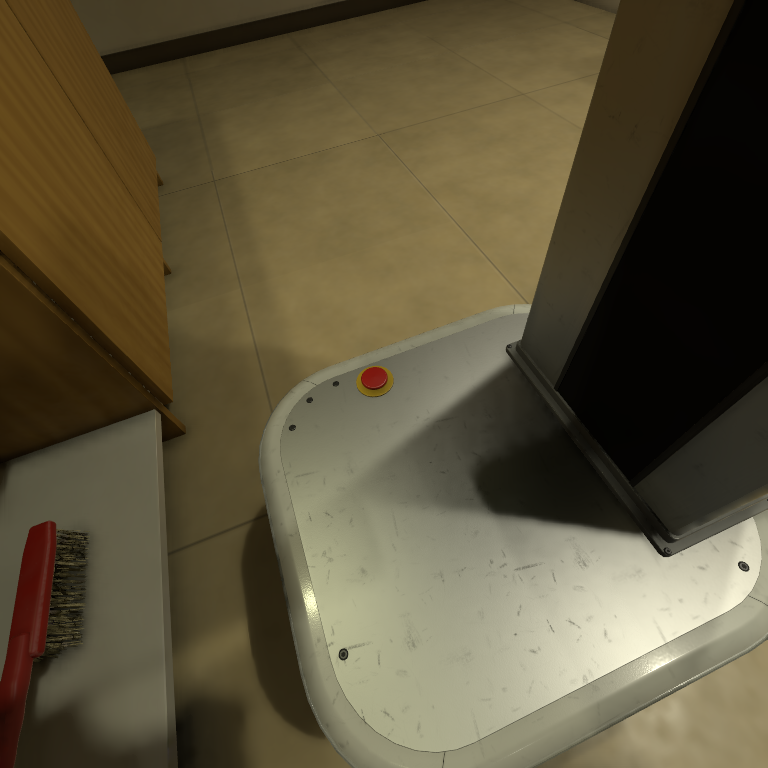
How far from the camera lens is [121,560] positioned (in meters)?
0.543

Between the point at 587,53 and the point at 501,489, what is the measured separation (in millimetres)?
2108

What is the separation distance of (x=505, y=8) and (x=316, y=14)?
3.452ft

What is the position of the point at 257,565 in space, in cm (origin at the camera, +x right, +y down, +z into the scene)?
(-19.9, 28.6, 61.8)

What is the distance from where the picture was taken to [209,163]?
1.419 m

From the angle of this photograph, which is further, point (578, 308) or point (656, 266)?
point (578, 308)

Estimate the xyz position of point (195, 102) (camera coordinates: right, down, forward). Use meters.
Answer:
(-0.852, -1.272, 1.774)

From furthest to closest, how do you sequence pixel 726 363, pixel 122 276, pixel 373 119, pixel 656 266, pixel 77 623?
pixel 373 119 → pixel 122 276 → pixel 77 623 → pixel 656 266 → pixel 726 363

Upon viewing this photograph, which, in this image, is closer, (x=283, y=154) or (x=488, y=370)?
(x=488, y=370)

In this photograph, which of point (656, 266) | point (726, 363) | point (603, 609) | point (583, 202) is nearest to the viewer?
point (726, 363)

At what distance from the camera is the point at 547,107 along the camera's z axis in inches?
55.86

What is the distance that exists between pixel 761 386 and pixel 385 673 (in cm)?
34.0

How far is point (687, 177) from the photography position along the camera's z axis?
0.754 feet

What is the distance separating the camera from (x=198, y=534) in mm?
654

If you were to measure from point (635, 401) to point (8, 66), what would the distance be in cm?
92.0

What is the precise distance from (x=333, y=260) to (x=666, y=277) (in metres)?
0.872

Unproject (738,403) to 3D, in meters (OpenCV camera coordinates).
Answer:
(0.225, 0.012, 0.249)

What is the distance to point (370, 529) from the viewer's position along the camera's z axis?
394mm

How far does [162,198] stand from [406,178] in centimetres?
81.1

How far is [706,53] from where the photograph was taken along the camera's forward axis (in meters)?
0.200

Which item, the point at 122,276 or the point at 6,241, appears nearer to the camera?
the point at 6,241

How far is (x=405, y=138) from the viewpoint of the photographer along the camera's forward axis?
1.386 m

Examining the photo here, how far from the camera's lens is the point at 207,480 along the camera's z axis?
0.709m
